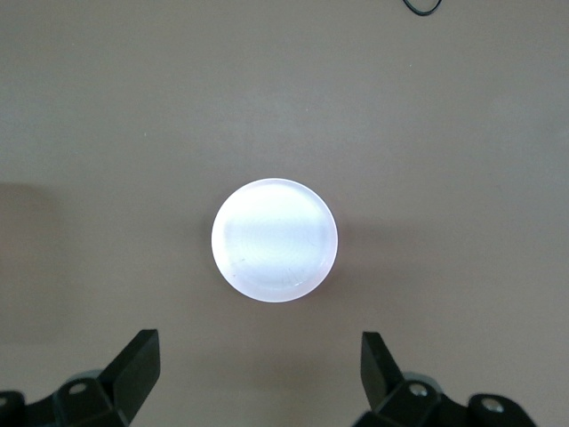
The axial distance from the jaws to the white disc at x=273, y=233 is 35.5 cm.
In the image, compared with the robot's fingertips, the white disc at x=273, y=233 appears higher.
